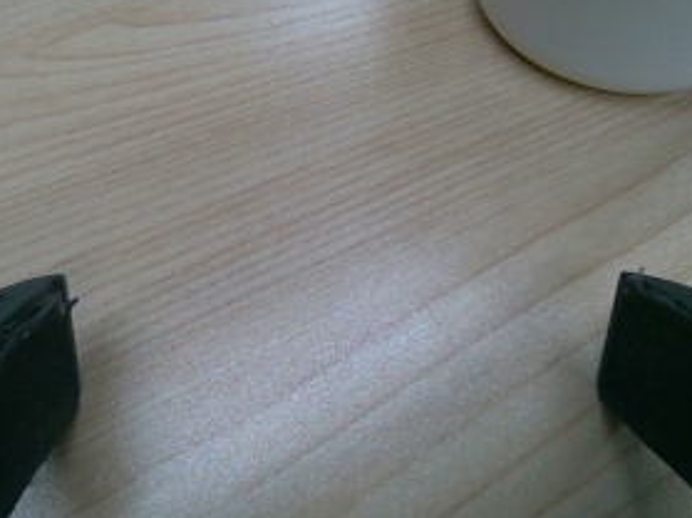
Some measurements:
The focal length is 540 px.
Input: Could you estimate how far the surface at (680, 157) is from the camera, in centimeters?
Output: approximately 13.3 centimeters
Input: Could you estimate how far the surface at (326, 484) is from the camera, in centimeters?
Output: approximately 9.3 centimeters
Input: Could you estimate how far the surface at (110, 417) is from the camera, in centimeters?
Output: approximately 9.3 centimeters
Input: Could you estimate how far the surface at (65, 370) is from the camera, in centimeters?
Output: approximately 7.6 centimeters
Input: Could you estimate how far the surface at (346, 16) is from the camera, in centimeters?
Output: approximately 14.4 centimeters
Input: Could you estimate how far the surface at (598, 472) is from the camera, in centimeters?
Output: approximately 9.9 centimeters
